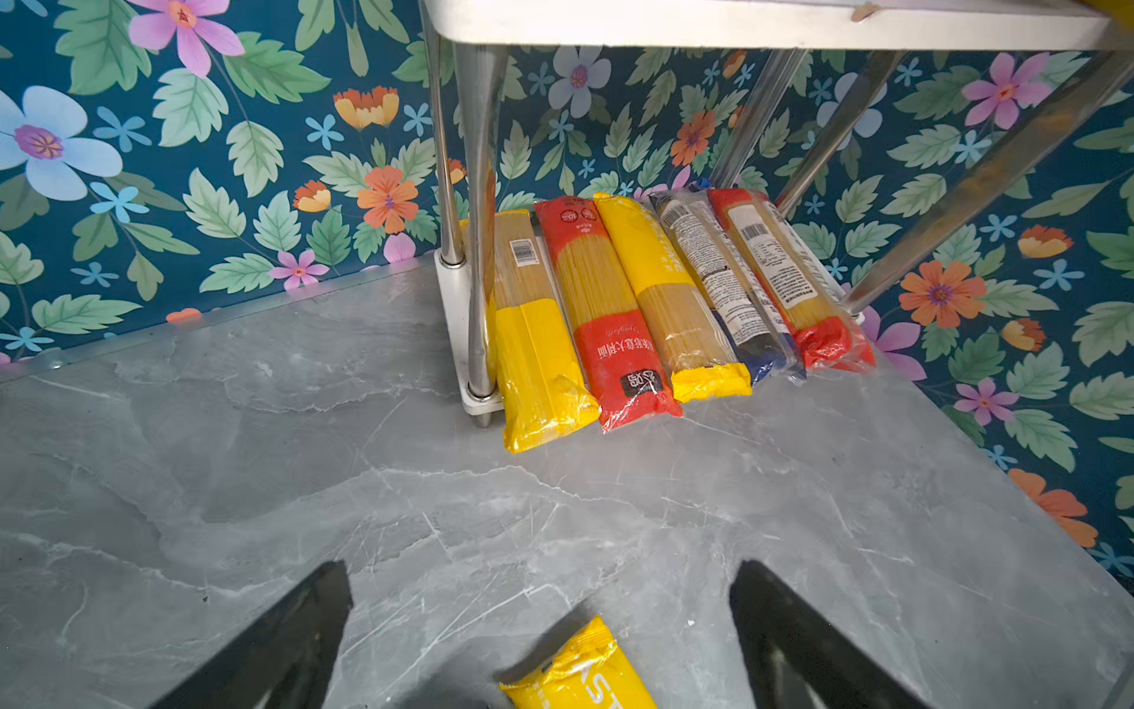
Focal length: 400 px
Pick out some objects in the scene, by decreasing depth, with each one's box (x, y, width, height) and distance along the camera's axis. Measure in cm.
- red pasta package: [708, 188, 164, 184]; 41.7 cm
- red pasta package: [750, 190, 126, 183]; 41.3 cm
- dark blue pasta package: [650, 190, 155, 193]; 40.6 cm
- yellow pasta package: [594, 193, 157, 210]; 38.2 cm
- red pasta package: [536, 197, 147, 234]; 36.6 cm
- yellow pasta package: [493, 210, 106, 243]; 33.9 cm
- yellow pasta package: [501, 616, 156, 93]; 30.1 cm

